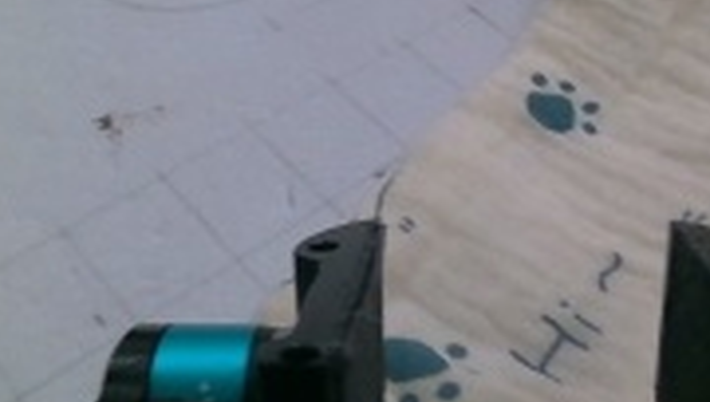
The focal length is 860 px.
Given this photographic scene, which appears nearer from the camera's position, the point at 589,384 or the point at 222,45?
the point at 589,384

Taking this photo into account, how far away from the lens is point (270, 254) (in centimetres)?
15.2

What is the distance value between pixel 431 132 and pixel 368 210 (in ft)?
0.080

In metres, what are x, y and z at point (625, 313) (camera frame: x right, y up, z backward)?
(0.046, -0.019, -0.141)

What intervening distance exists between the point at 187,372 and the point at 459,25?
13.1 centimetres

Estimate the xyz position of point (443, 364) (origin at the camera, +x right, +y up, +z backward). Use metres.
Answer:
(0.014, -0.026, -0.134)

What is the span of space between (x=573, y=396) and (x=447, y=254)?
38 millimetres

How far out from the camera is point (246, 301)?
0.146 metres

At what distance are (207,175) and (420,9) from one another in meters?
0.065

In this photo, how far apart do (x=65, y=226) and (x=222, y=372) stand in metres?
0.086

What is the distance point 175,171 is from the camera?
0.164m

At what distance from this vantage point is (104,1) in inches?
7.66

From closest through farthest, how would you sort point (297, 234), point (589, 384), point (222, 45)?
point (589, 384) → point (297, 234) → point (222, 45)

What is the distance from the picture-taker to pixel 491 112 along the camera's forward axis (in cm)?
17.4

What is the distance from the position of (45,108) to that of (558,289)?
0.343 ft

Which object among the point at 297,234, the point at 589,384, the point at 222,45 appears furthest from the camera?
the point at 222,45

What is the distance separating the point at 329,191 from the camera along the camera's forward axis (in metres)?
0.161

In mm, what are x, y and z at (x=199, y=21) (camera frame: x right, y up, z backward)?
(-33, 38, -192)

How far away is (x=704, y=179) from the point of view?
0.164m

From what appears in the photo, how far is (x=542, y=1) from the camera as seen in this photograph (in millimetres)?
198

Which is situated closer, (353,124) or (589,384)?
(589,384)

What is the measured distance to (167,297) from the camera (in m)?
0.146
